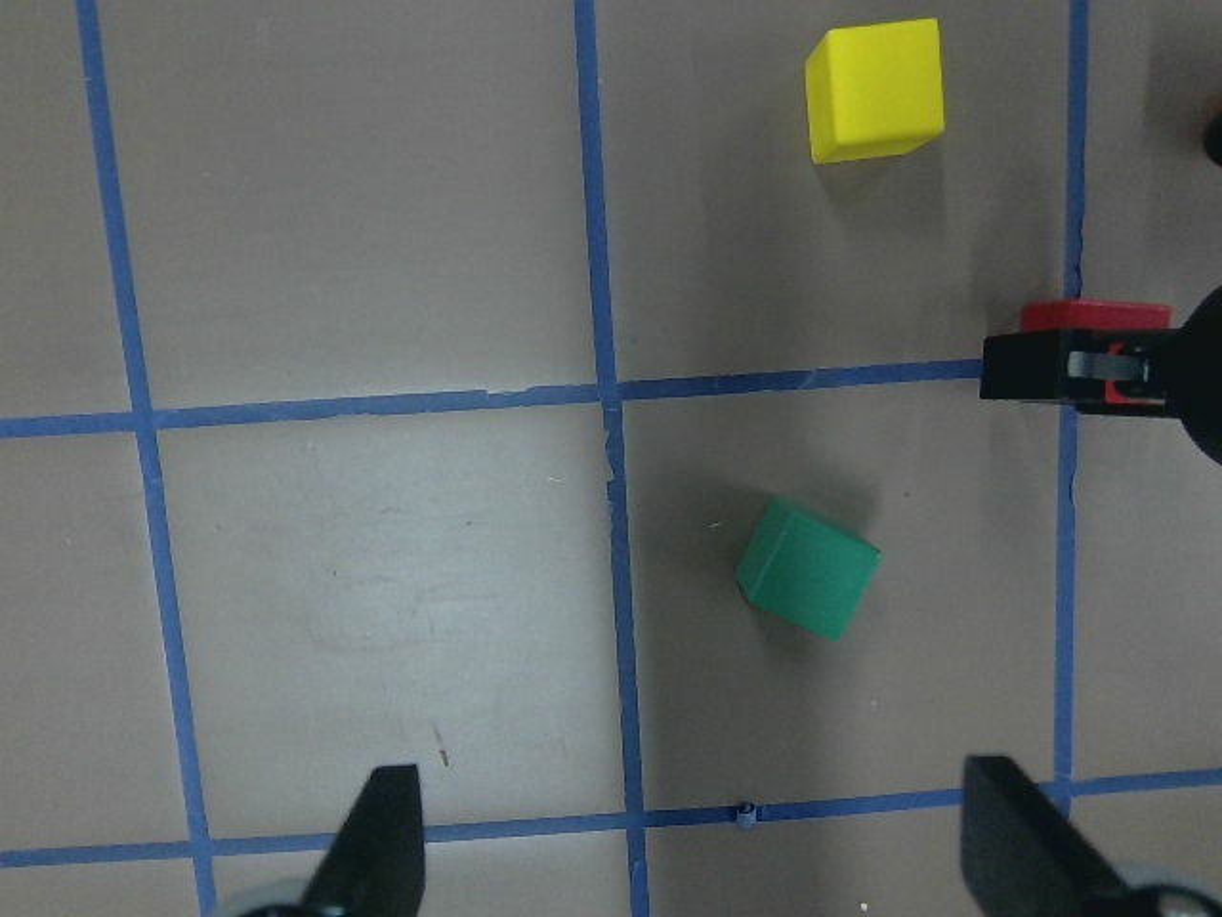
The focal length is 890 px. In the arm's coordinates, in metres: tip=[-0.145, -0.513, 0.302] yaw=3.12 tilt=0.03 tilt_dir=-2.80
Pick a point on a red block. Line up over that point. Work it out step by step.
Red block: at (1066, 314)
Spot straight below the gripper: (627, 513)
Error right in the image ≈ 0.203 m
Error up in the image ≈ 0.095 m
Image right, in the arm's axes = (cos(yaw), sin(yaw)) = (cos(3.12), sin(3.12)) = (-1.000, 0.022)
Image up, in the arm's axes = (-sin(yaw), cos(yaw)) = (-0.022, -1.000)
Move = error right × image right + error up × image up = 0.203 × (-1.000, 0.022) + 0.095 × (-0.022, -1.000) = (-0.205, -0.091) m
New position = tip + move = (-0.145, -0.513) + (-0.205, -0.091) = (-0.350, -0.604) m
Distance to move = √((-0.205)² + (-0.091)²) = 0.224 m
Already lined up (within 0.02 m)? 0.224 ≥ 0.02, so no
